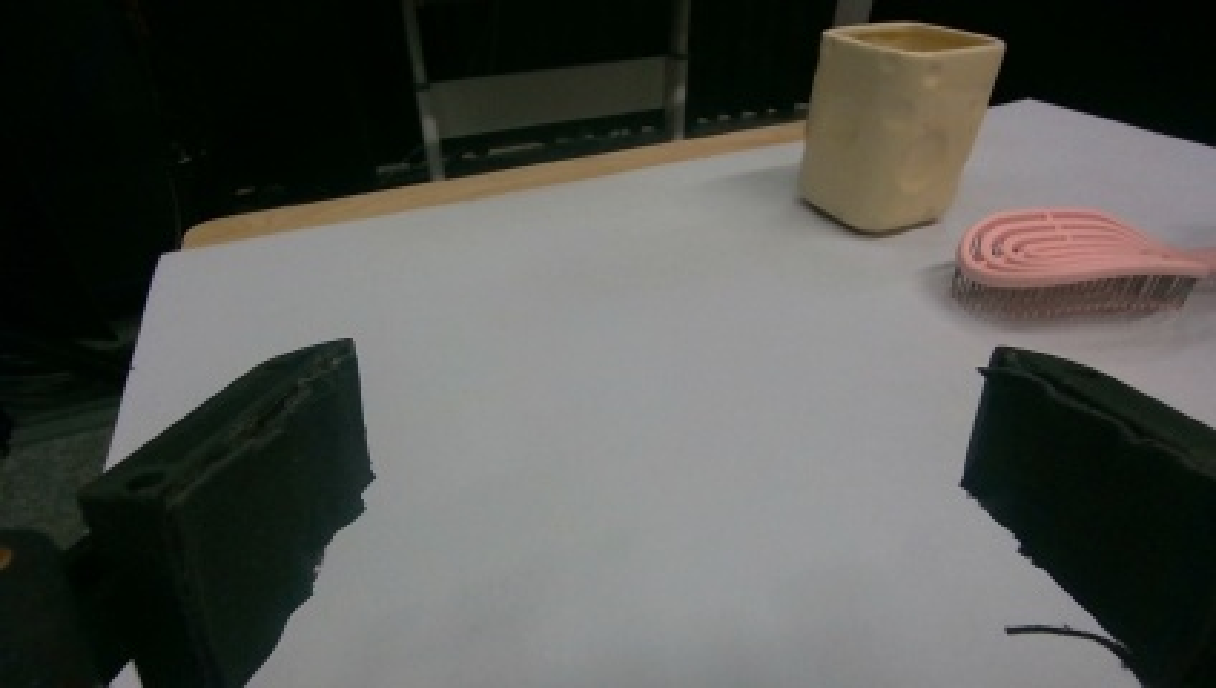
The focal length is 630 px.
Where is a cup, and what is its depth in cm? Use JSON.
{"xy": [904, 75], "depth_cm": 34.0}
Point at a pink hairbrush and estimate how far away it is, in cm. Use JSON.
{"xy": [1053, 262], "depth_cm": 31.3}
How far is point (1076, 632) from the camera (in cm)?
17.7
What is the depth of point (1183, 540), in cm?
6.4
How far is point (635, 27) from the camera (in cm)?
188.9
